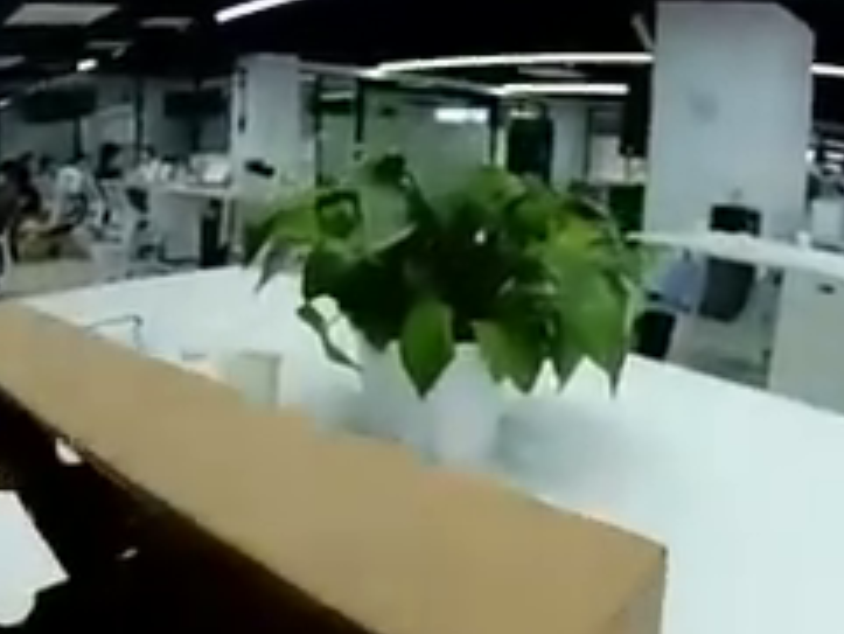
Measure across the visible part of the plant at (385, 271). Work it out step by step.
Physical size ≈ 36.1 cm
Endpoints: (248, 253), (633, 304)
Size in pixels = √((633 - 248)² + (304 - 253)²) = 388 px
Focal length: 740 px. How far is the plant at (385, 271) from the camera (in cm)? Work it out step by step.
Distance from the camera = focal length · physical size / size in pixels = 740 · 36.1 / 388 = 68.9 cm
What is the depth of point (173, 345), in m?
1.119
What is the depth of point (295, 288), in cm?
159.4
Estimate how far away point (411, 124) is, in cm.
581.2
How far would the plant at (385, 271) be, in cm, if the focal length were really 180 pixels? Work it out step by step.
Distance from the camera = focal length · physical size / size in pixels = 180 · 36.1 / 388 = 16.7 cm
